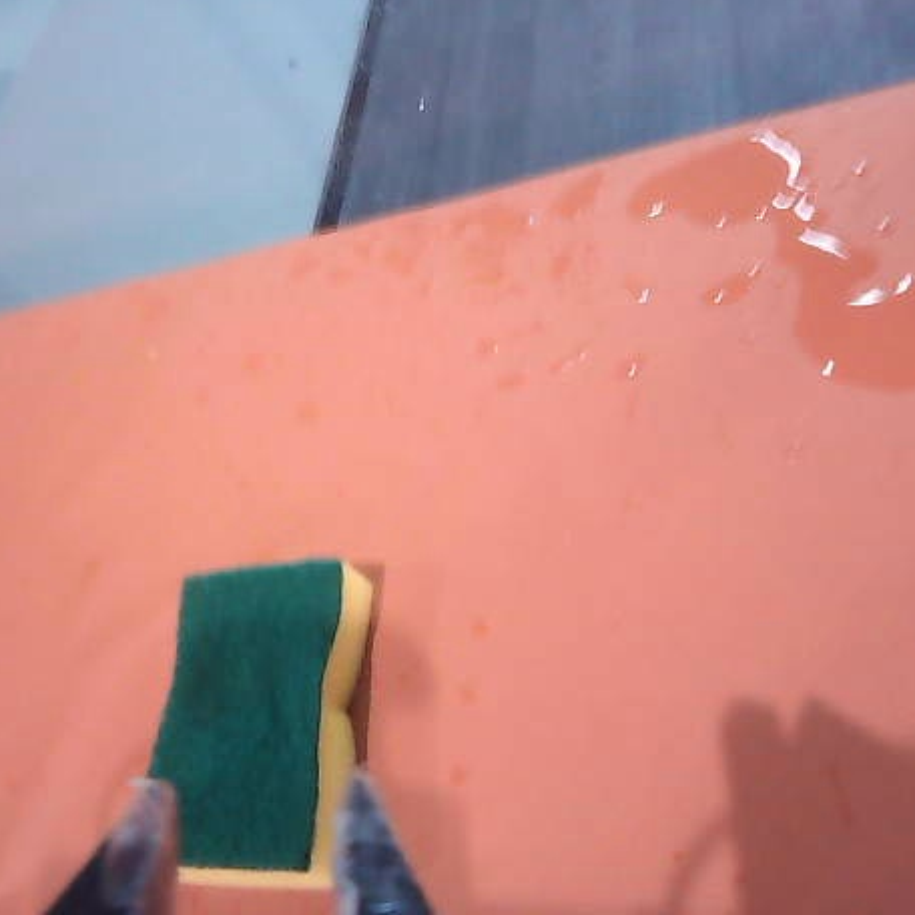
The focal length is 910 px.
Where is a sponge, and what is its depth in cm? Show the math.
Location: (253, 745)
Edge pixels: (165, 710), (353, 731)
Size in pixels = sqrt((353 - 165)^2 + (731 - 710)^2) = 189 px
Actual size ≈ 6.9 cm
Depth = focal length * actual size / size in pixels = 910 * 6.9 / 189 = 33.2 cm
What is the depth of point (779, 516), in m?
0.29
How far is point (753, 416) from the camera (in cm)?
31.2
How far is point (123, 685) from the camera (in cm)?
38.1
